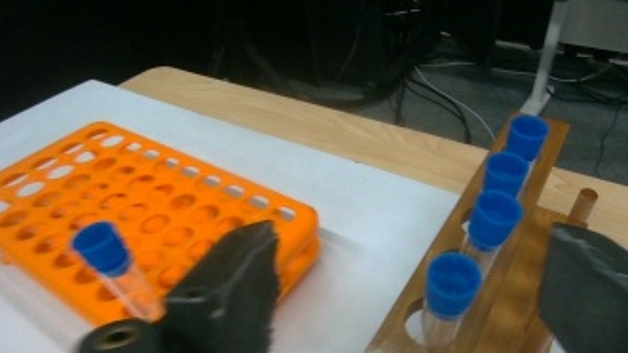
gripper opening for the blue cap at (452, 270) (centimetres): 1.6
the orange rack or the blue cap at (452, 270) nearer camera: blue cap
d(the blue-capped test tube at (97, 243), the blue cap at (452, 270)) (centimetres): 13.2
